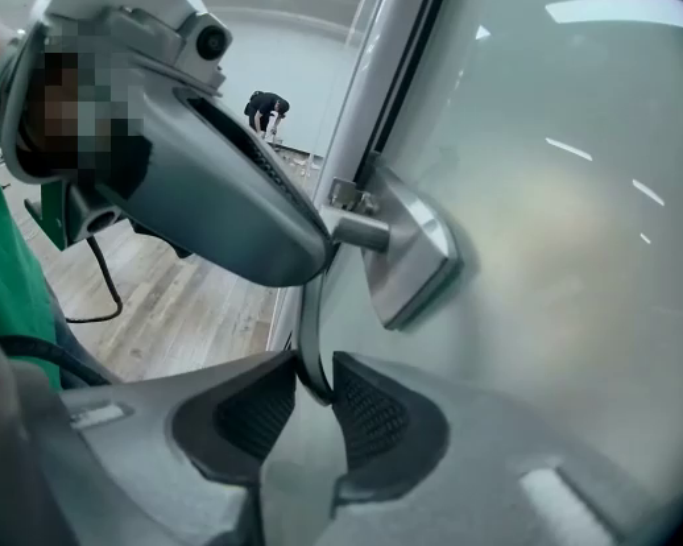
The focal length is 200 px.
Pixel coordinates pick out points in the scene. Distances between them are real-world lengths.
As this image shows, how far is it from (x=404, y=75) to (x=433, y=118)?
7.5cm

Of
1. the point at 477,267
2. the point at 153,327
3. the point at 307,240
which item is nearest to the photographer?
the point at 307,240

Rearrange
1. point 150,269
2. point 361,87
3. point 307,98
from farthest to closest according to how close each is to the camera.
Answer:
point 307,98, point 150,269, point 361,87

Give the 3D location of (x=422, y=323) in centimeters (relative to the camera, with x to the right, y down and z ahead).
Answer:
(4.8, 3.1, 11.6)

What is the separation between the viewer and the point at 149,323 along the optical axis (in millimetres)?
808

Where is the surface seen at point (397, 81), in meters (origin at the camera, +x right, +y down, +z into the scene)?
(0.064, -0.190, 0.147)

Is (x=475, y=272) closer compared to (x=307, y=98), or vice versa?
(x=475, y=272)

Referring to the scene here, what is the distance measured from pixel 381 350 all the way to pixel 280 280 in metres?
0.116

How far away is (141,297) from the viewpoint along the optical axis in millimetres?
859

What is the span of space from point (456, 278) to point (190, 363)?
1181mm

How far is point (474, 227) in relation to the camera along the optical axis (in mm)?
92

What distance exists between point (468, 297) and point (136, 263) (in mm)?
1692

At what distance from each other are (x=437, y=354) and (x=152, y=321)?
133.9 centimetres

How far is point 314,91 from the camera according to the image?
2.985 meters

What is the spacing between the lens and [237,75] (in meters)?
2.538

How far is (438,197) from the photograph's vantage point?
4.74 inches

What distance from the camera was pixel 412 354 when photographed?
12.1cm

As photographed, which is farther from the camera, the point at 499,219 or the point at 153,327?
the point at 153,327

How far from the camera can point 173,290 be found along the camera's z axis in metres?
0.983

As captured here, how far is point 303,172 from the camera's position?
3112 mm

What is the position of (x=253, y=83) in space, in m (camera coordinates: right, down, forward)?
(-1.666, -3.800, 2.711)

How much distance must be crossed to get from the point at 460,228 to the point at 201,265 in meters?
1.476

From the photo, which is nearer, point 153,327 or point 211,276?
point 153,327
